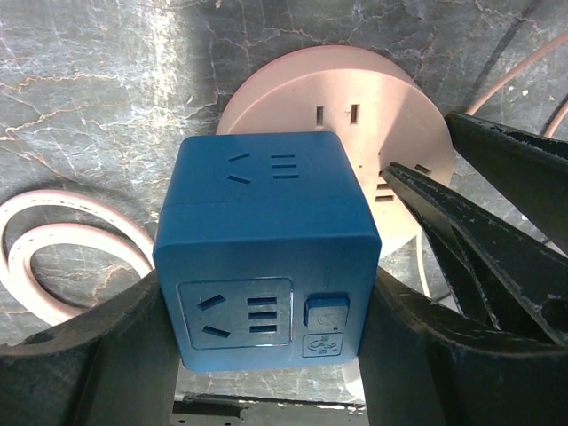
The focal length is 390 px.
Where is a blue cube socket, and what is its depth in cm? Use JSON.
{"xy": [267, 248], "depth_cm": 9.6}
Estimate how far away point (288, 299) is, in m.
0.11
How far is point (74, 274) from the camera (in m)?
0.23
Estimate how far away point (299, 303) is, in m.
0.11
